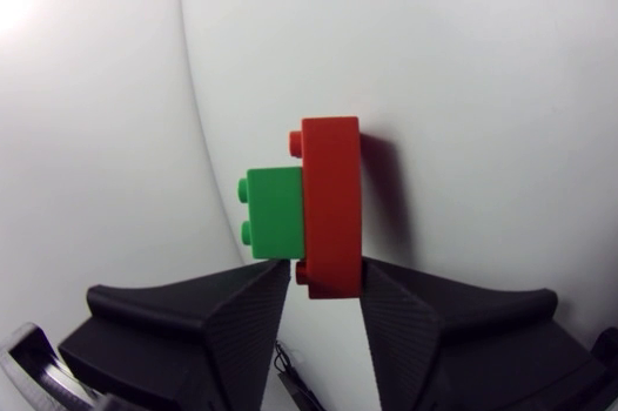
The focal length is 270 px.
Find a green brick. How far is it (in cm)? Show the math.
Location: (270, 186)
Edges: (249, 214), (302, 212)
Size in the image = √((302 − 249)² + (214 − 212)²) = 53 px
Real size ≈ 2.0 cm
Distance from the camera = focal length × real size / size in the image = 270 × 2.0 / 53 = 10.2 cm
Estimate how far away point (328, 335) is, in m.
0.228
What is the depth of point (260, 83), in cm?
18.0
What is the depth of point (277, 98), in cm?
16.1
